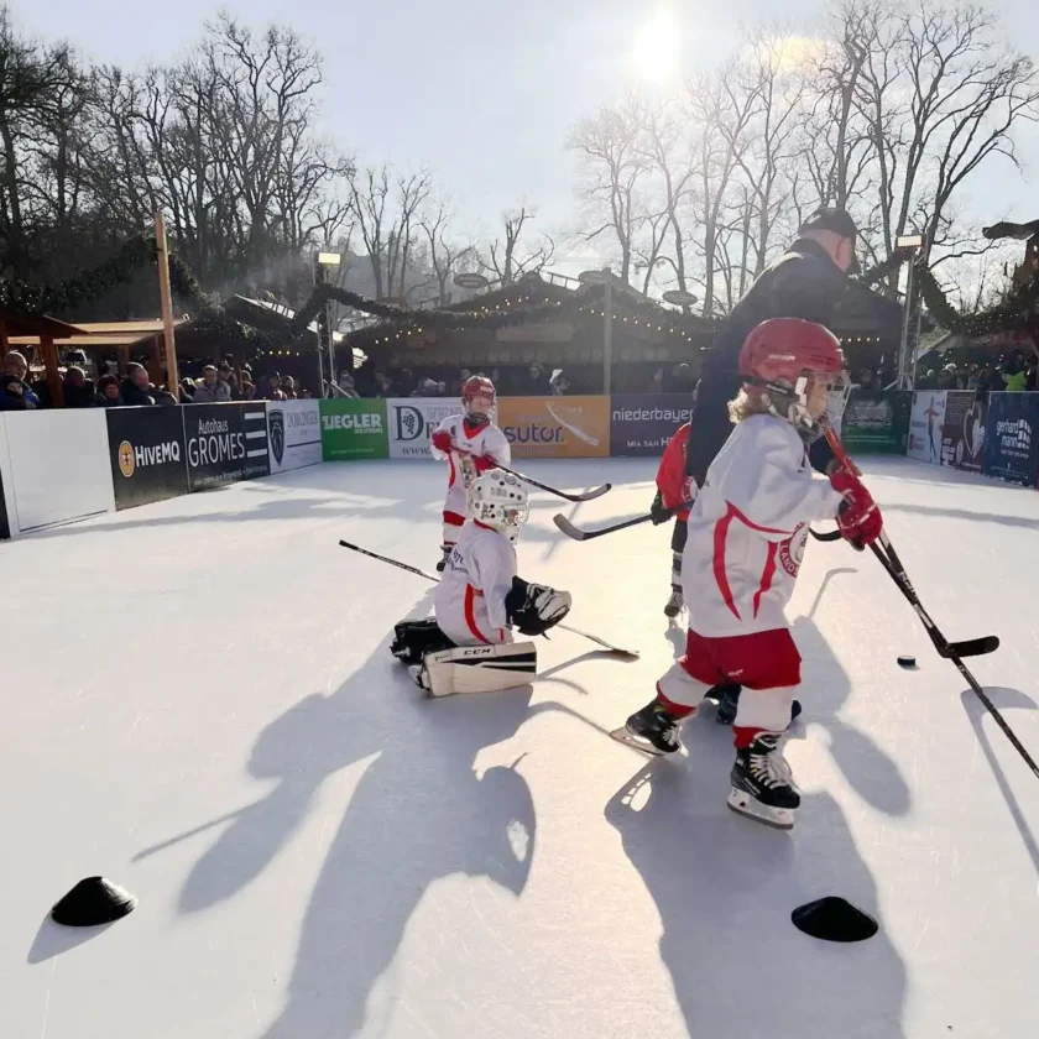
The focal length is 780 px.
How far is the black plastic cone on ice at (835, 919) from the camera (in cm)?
175.7
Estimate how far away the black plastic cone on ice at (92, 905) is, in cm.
185.3
